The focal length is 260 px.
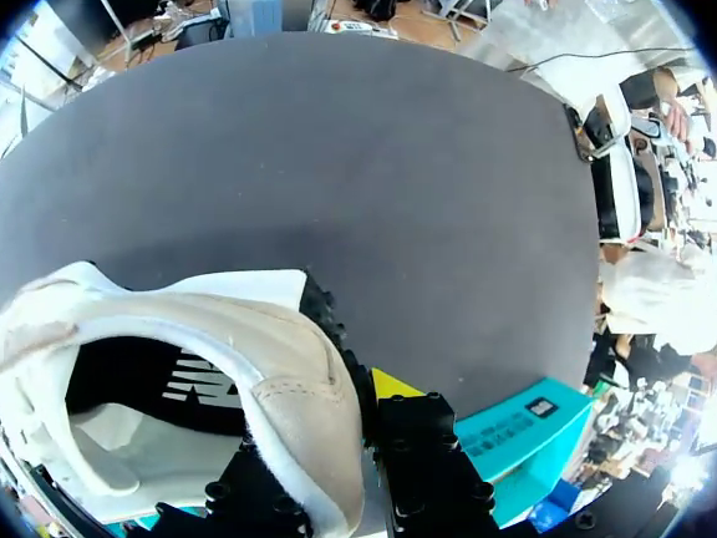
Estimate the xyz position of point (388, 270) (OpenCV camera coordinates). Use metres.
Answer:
(0.037, 0.002, 0.323)

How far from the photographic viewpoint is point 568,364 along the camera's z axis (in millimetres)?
456

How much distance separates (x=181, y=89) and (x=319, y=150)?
22.9cm

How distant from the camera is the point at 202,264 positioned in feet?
0.877

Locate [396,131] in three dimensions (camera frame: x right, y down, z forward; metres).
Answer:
(0.051, -0.182, 0.314)

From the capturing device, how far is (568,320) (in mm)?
437

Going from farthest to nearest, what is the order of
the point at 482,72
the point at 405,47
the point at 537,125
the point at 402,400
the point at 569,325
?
the point at 569,325 → the point at 537,125 → the point at 482,72 → the point at 405,47 → the point at 402,400

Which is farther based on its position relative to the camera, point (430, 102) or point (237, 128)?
point (430, 102)

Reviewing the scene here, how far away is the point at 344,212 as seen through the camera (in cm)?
30.4

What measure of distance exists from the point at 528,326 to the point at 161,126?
658mm

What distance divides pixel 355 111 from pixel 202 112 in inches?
7.94

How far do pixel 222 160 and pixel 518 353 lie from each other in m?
0.548

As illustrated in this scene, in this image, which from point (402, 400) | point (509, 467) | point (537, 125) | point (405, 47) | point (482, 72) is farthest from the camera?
point (537, 125)

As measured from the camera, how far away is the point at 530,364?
411 millimetres

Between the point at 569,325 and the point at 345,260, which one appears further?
the point at 569,325

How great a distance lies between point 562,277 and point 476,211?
27.1 centimetres

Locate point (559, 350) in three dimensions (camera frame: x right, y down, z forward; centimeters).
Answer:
(44.6, 17.9, 43.7)

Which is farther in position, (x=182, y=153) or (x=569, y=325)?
(x=569, y=325)

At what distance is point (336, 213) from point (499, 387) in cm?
40.7

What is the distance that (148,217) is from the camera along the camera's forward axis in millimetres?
244

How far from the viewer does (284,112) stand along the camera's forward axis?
27.7 centimetres

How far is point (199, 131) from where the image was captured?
0.252 meters

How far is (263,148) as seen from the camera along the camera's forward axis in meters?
0.275
